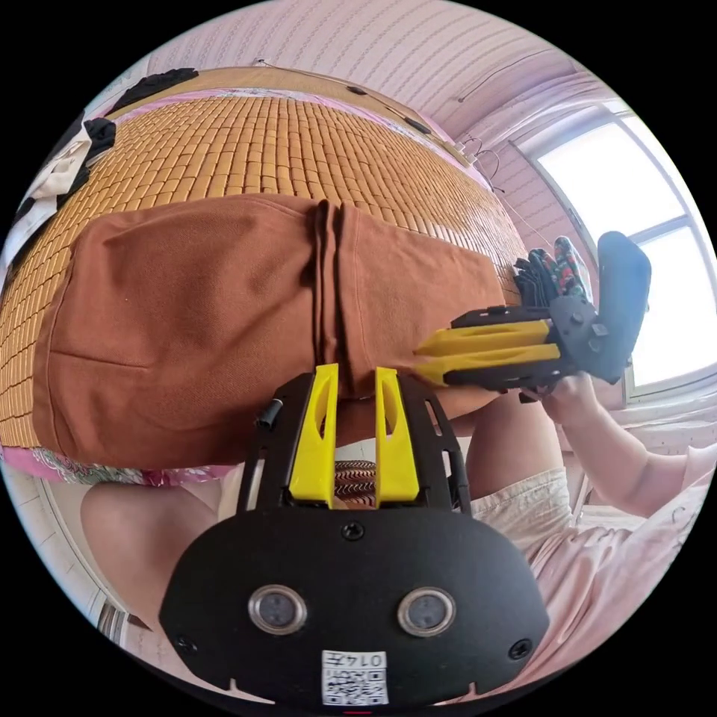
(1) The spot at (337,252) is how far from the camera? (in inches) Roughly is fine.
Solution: 7 inches
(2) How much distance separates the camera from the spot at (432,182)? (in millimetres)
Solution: 407 millimetres
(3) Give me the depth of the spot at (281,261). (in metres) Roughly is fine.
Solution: 0.15 metres
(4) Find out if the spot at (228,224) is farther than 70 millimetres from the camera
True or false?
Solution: True
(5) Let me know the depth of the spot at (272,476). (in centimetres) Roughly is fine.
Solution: 6 centimetres
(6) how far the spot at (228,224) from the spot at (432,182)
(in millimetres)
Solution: 548 millimetres
